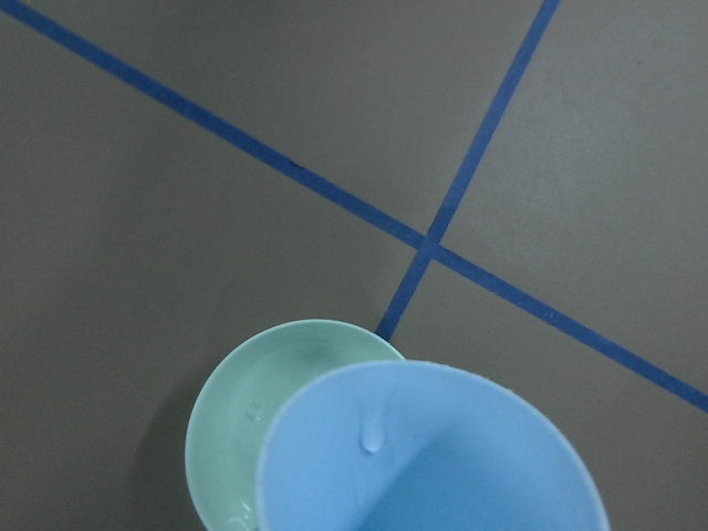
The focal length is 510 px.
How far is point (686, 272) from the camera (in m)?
0.333
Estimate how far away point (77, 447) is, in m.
0.270
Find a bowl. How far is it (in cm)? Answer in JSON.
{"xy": [238, 420], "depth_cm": 27.6}
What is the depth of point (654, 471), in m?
0.312
